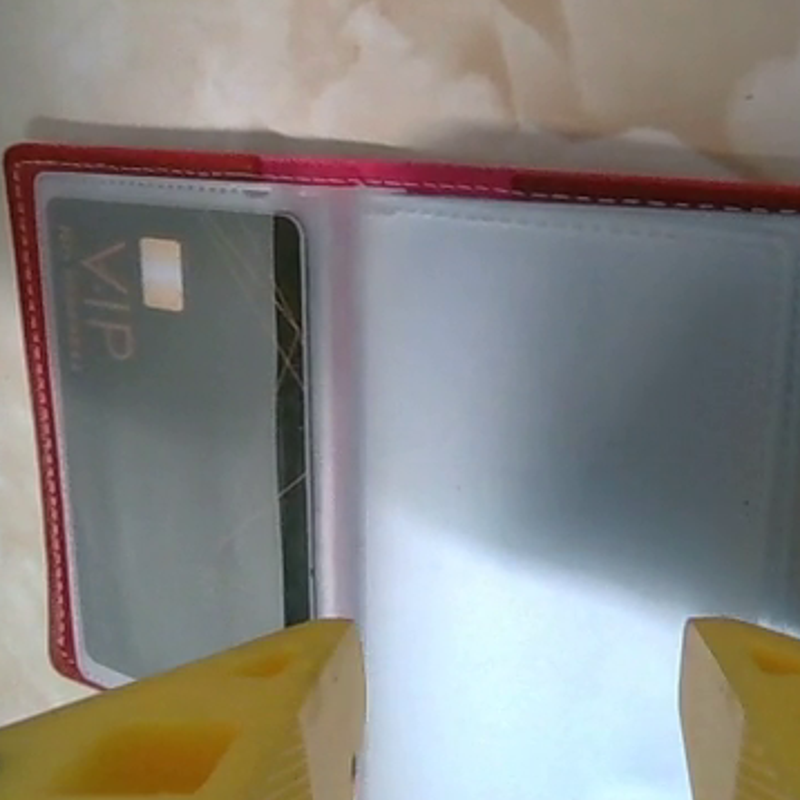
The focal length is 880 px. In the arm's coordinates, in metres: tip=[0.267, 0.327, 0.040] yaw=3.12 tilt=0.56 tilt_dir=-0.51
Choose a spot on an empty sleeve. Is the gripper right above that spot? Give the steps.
Empty sleeve: at (584, 432)
Going straight down, the gripper lands at: (617, 561)
Error right in the picture ~ -0.004 m
Error up in the picture ~ 0.018 m
Picture right, in the arm's axes = (cos(yaw), sin(yaw)) = (cos(3.12), sin(3.12)) = (-1.000, 0.022)
Picture up, in the arm's axes = (-sin(yaw), cos(yaw)) = (-0.022, -1.000)
Move = error right * picture right + error up * picture up = -0.004 * (-1.000, 0.022) + 0.018 * (-0.022, -1.000) = (0.004, -0.018) m
Goal = tip + move = (0.267, 0.327) + (0.004, -0.018) = (0.271, 0.309) m
Distance to move = sqrt(0.004**2 + (-0.018)**2) = 0.018 m
Lined up (within 0.02 m)? 0.018 < 0.02, so yes
